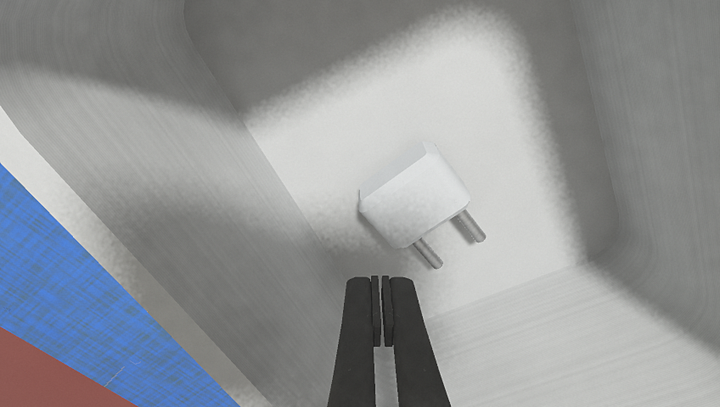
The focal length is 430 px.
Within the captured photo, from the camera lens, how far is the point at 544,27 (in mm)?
133

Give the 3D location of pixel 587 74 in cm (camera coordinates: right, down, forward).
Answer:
(7.4, -4.2, 14.0)

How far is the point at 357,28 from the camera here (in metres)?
0.132

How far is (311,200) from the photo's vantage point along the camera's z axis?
16.0 cm

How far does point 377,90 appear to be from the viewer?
0.141m

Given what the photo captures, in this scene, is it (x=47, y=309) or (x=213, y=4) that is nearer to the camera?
(x=213, y=4)

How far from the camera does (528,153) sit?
15.4 centimetres

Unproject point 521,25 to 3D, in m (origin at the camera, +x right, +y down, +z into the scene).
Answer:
(0.050, -0.055, 0.133)

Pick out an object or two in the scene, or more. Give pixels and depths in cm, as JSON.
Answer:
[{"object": "bin", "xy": [326, 95], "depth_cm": 14.2}, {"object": "charger", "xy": [416, 199], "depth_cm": 14.0}]

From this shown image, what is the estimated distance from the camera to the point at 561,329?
15.6 centimetres

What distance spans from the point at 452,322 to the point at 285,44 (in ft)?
0.418

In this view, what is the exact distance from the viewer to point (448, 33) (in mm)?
133

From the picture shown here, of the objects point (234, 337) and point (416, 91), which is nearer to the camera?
point (234, 337)

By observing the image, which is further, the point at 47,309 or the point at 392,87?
the point at 47,309

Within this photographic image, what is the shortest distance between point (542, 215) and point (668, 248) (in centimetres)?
4.1

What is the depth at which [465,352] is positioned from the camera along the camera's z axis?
16.7cm

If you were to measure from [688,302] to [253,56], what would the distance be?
0.515ft

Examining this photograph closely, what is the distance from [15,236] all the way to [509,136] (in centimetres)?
19.1
